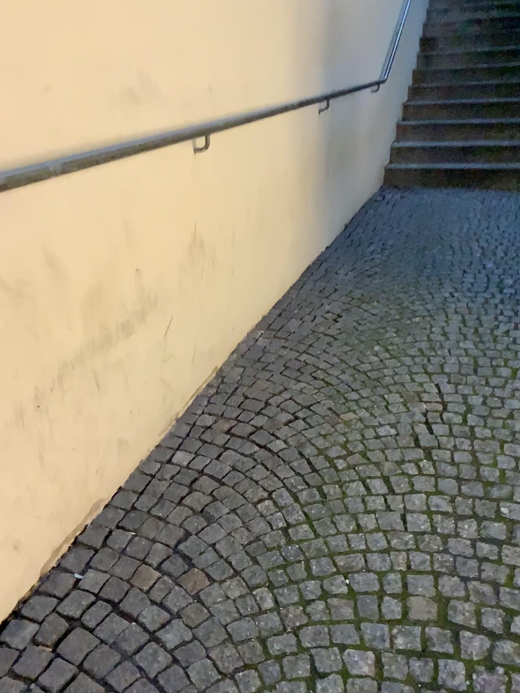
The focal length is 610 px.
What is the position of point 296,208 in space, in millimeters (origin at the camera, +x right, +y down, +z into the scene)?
(188, -708, 3134)

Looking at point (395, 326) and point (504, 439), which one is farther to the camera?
point (395, 326)

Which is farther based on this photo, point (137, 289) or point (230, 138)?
point (230, 138)

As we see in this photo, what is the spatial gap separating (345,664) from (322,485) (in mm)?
548

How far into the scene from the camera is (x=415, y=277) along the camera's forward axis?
327cm

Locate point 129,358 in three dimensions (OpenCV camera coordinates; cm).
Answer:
(-36, 3, 170)

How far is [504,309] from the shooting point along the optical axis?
2818 mm

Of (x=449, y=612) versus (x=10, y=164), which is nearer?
(x=10, y=164)

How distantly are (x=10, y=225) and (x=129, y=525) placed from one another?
79cm

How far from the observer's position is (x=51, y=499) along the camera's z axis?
1406mm

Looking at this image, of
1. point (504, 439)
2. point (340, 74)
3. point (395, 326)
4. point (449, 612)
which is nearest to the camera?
point (449, 612)

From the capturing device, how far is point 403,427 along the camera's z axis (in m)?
1.95

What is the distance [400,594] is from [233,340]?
1.35 m

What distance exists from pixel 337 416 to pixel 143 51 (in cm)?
122

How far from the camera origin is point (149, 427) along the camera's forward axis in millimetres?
1848

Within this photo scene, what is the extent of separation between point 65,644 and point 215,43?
5.95ft

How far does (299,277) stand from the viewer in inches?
128

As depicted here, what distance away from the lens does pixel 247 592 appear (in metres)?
1.35

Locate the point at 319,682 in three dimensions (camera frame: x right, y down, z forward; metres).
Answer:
(0.11, 0.64, 1.16)

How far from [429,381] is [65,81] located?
60.6 inches

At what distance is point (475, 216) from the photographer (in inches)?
173

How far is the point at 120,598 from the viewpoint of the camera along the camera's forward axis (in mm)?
1336

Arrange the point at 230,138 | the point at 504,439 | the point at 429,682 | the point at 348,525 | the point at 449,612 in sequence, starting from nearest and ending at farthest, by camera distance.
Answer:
the point at 429,682 → the point at 449,612 → the point at 348,525 → the point at 504,439 → the point at 230,138
